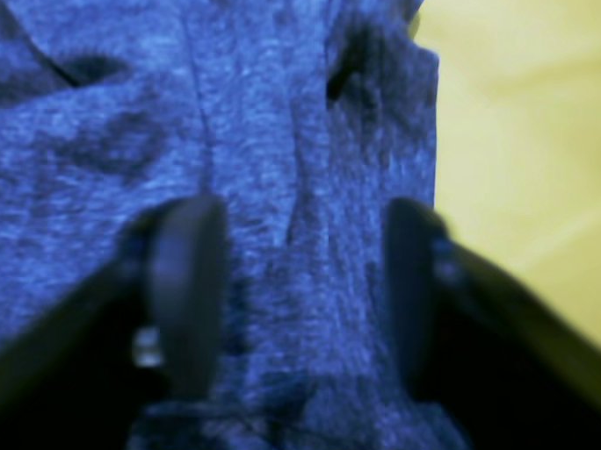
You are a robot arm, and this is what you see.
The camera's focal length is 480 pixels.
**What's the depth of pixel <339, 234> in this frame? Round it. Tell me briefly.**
14 cm or so.

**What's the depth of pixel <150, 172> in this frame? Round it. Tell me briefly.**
14 cm or so.

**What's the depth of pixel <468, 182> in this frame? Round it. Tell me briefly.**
17 cm or so.

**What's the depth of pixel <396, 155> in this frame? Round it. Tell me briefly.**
16 cm or so.

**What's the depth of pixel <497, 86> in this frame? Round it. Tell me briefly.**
17 cm or so.

